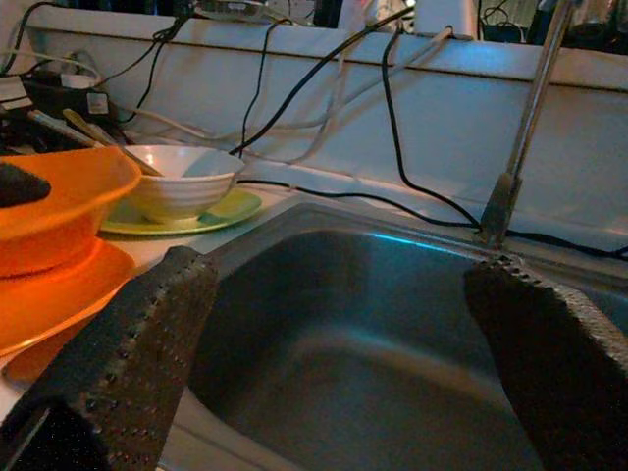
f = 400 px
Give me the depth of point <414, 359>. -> 0.506m
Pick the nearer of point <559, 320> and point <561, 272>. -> point <559, 320>
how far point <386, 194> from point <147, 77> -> 0.460m
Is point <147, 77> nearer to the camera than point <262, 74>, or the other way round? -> point <262, 74>
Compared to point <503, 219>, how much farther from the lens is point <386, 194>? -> 0.111m
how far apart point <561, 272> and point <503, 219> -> 0.085m
